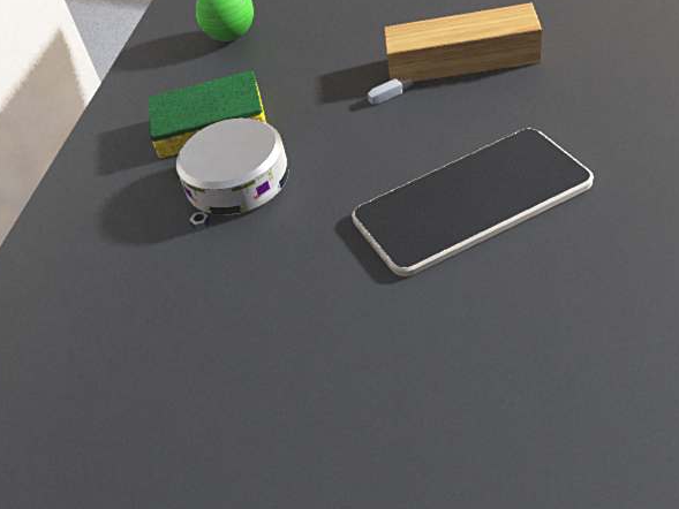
Query: Looking at this photo, is the ball at column 224, row 10 or the can at column 233, row 166 farther from where the picture was taken?
Result: The ball
Query: Distance from the spot at column 641, row 32 to the sponge at column 201, row 109?
Result: 0.381 meters
Query: Measure how far the plug at column 390, row 90 and the can at column 233, row 166 are from each other.
Result: 0.163 meters
Query: In this picture, how far from the camera is the plug at column 390, row 90?
Result: 0.670 meters
